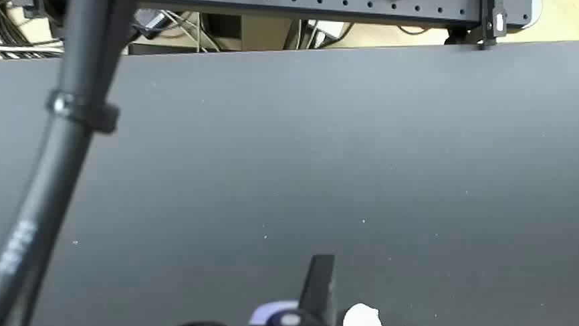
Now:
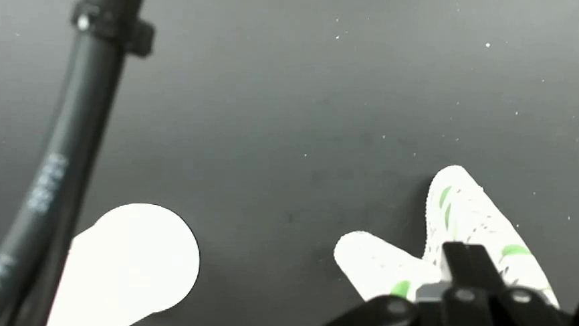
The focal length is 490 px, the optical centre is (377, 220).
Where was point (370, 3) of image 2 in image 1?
[283, 211]
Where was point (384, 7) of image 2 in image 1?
[292, 211]
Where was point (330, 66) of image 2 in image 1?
[263, 256]
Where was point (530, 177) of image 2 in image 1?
[406, 295]
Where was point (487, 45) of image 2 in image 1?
[363, 221]
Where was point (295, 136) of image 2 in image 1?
[247, 305]
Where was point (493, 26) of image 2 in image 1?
[365, 209]
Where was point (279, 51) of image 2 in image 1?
[227, 253]
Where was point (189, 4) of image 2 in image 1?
[160, 236]
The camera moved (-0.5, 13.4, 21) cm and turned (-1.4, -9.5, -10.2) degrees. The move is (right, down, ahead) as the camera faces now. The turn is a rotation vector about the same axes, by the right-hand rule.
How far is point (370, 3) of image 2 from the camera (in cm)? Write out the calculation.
Match in image 1: (283, 211)
Lens distortion: small
Without the rotation = (283, 211) rotated by (1.4, 9.5, 10.2) degrees = (369, 190)
Parallax in y = 190 - 3 = 187 px
Pixels from centre = 190 - 220 = -30 px
Depth = (focal length × move down - pixels from centre × move ahead) / parallax = (490 × 13.4 - (-30) × 21) / 187 = (6566 - (-630)) / 187 = 7196 / 187 = 38.5 cm
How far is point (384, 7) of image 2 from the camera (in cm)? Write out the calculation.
Match in image 1: (292, 211)
Lens distortion: small
Without the rotation = (292, 211) rotated by (1.4, 9.5, 10.2) degrees = (378, 192)
Parallax in y = 192 - 7 = 185 px
Pixels from centre = 192 - 220 = -28 px
Depth = (focal length × move down - pixels from centre × move ahead) / parallax = (490 × 13.4 - (-28) × 21) / 185 = (6566 - (-588)) / 185 = 7154 / 185 = 38.7 cm
